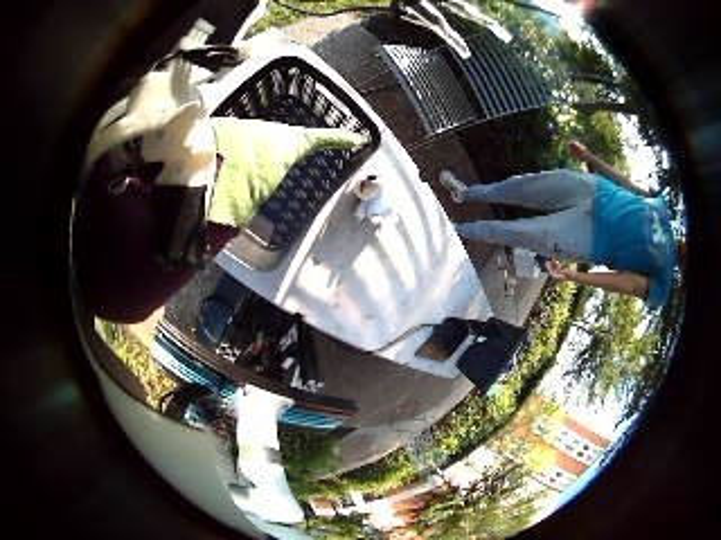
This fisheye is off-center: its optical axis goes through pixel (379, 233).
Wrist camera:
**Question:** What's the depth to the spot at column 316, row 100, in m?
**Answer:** 0.285 m.

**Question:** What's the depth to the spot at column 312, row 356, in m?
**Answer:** 0.446 m.

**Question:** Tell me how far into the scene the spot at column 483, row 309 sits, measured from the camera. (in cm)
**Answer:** 92.7 cm.

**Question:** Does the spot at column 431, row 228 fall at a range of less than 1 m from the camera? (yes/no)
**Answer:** Yes.

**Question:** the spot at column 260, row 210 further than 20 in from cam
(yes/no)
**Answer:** No.

